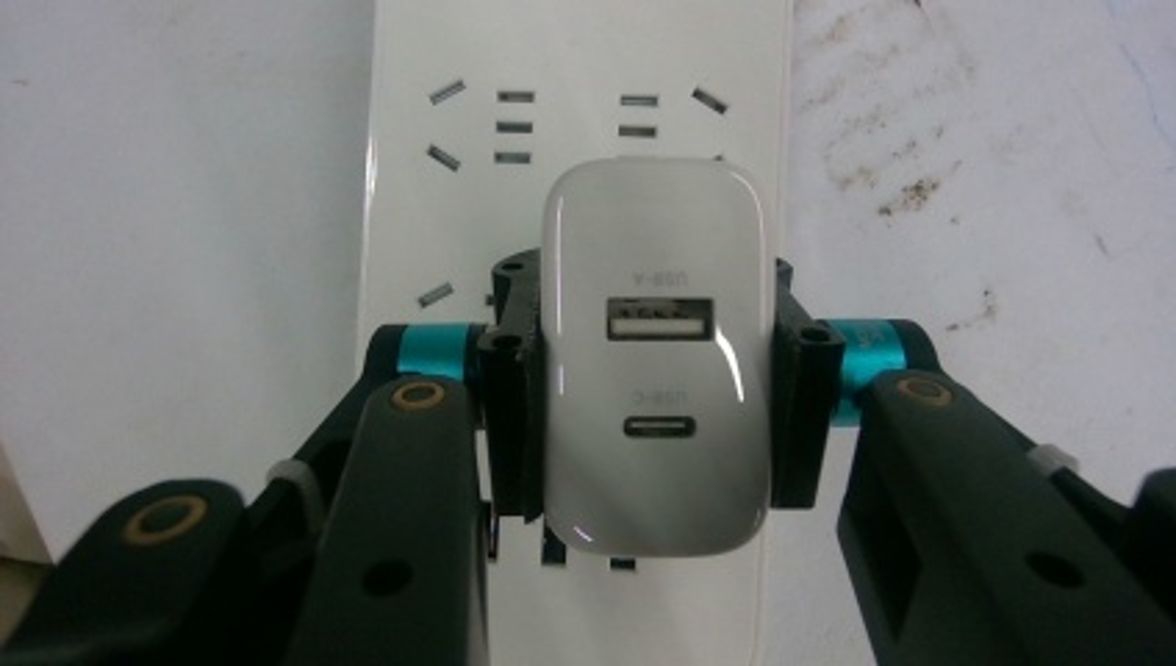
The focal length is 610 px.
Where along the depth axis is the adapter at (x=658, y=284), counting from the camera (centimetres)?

8.8cm

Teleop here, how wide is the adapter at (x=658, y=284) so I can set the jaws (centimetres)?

3.2cm

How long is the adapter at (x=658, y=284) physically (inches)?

2.3in

